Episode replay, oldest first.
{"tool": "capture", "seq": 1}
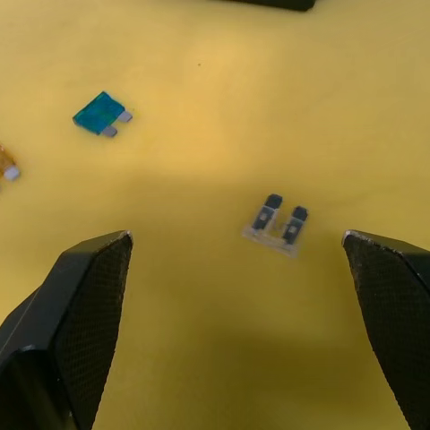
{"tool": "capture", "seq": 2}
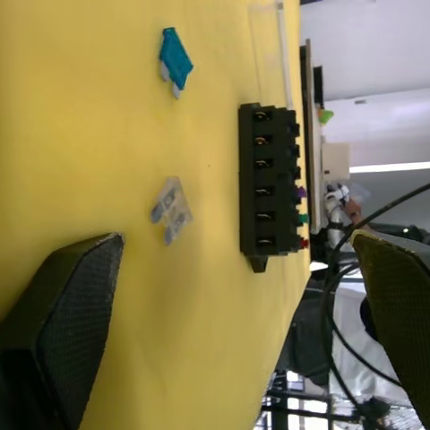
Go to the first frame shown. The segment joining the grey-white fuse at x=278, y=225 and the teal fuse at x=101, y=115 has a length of 0.086 m.
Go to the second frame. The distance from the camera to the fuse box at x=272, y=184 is 0.212 m.
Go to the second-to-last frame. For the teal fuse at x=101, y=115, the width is 0.017 m.
